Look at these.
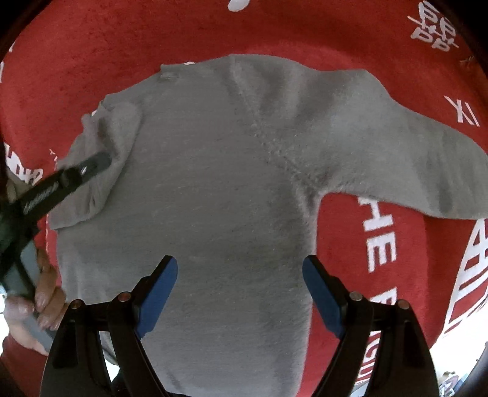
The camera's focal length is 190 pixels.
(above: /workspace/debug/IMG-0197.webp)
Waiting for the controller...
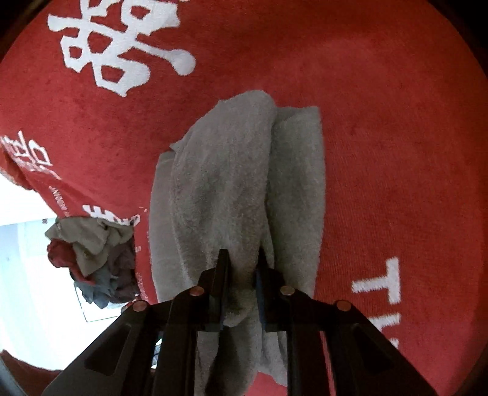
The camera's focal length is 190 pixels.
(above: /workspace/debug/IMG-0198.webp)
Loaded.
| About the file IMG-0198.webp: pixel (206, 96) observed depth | 7.3 inches |
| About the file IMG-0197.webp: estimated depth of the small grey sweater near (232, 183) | 5.7 inches |
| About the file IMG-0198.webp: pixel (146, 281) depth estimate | 28.2 inches |
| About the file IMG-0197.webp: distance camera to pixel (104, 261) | 6.8 inches |
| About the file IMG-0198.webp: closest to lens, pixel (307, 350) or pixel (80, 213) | Pixel (307, 350) |
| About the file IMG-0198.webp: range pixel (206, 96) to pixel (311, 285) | 8.3 inches |
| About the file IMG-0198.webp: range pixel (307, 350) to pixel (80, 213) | 40.5 inches |
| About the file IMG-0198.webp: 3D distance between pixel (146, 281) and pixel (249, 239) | 31.2 inches |
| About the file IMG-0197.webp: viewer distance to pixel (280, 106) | 5.6 inches |
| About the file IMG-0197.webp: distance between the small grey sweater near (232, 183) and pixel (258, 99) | 3.2 inches |
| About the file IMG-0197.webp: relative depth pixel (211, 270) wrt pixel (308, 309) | 0.9 inches |
